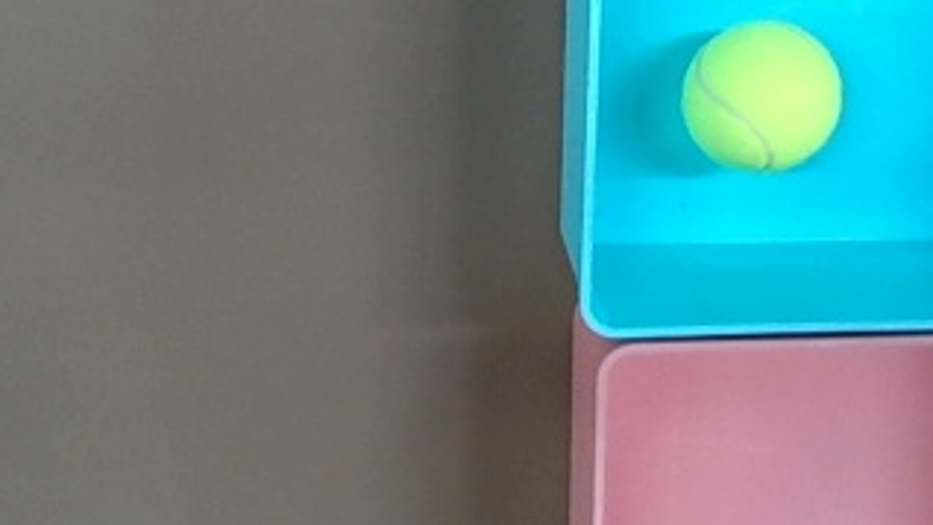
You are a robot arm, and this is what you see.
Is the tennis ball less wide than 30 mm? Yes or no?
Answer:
no
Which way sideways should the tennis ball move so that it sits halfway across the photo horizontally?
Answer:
left
